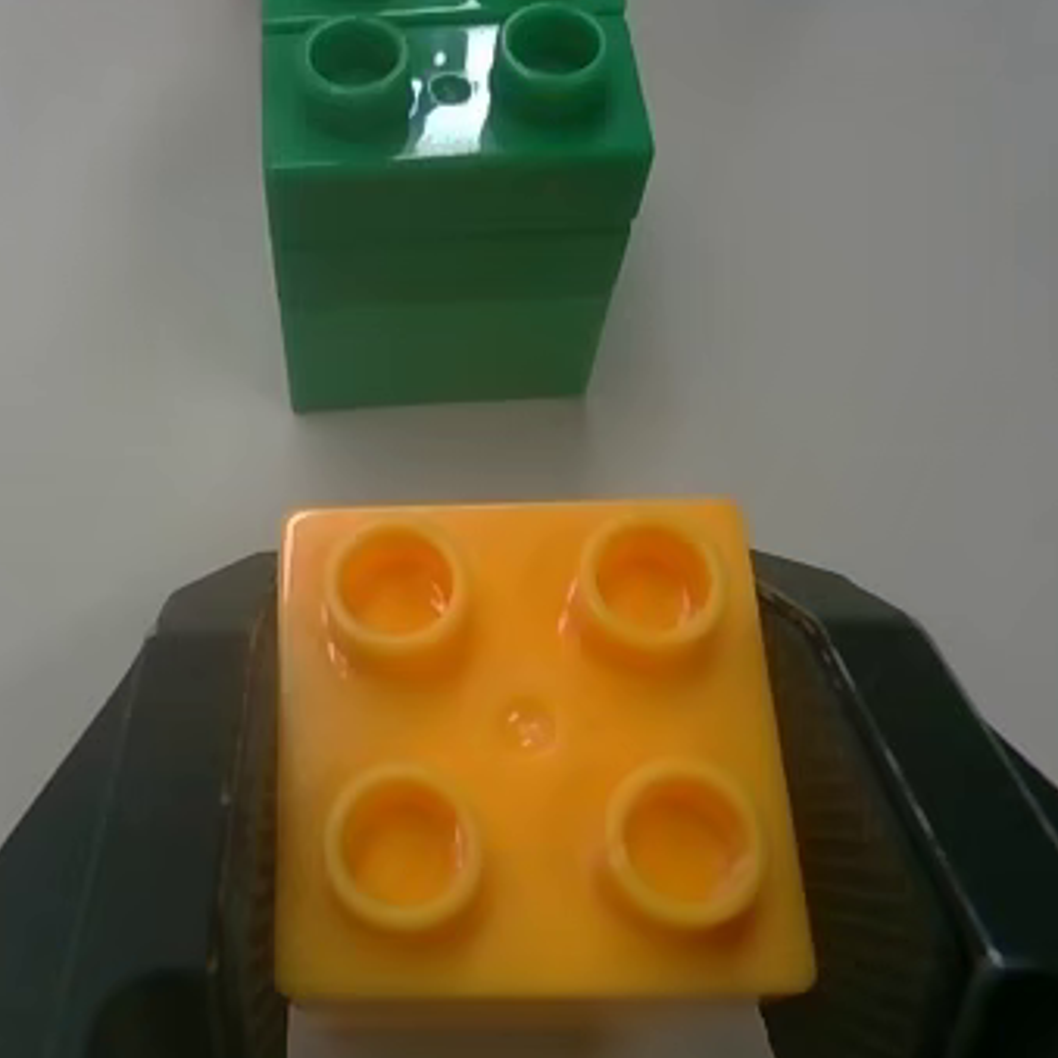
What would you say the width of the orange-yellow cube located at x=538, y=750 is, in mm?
~32 mm.
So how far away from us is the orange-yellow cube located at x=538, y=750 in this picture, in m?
~0.079 m.
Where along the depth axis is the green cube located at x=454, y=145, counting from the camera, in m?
~0.096 m.
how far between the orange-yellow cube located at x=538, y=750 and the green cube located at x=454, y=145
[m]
~0.047 m.
